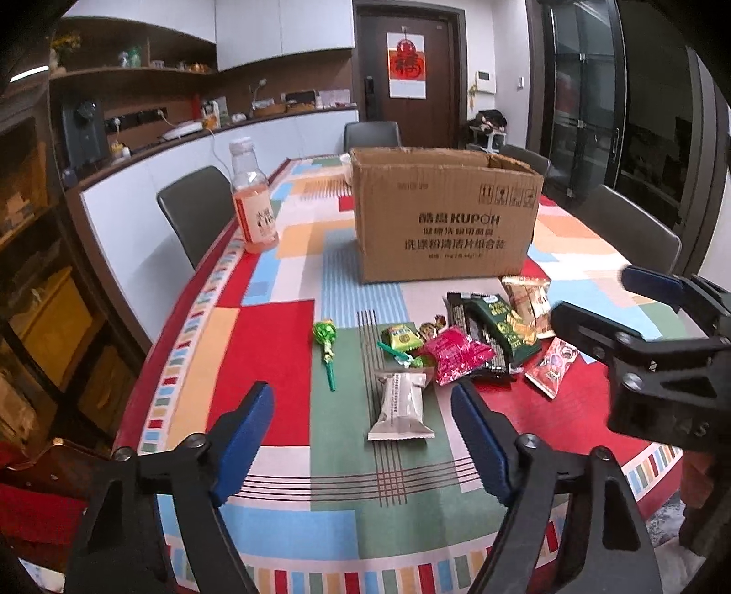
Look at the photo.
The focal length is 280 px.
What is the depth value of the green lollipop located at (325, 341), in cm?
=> The depth is 27.3 cm.
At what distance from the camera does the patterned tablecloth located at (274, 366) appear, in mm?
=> That's 267 mm.
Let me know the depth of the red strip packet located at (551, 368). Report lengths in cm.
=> Close to 22.8 cm.
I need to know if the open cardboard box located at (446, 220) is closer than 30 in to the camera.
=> yes
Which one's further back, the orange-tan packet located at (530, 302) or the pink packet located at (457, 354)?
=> My answer is the orange-tan packet.
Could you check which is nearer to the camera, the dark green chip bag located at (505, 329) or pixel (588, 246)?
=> The dark green chip bag located at (505, 329) is closest.
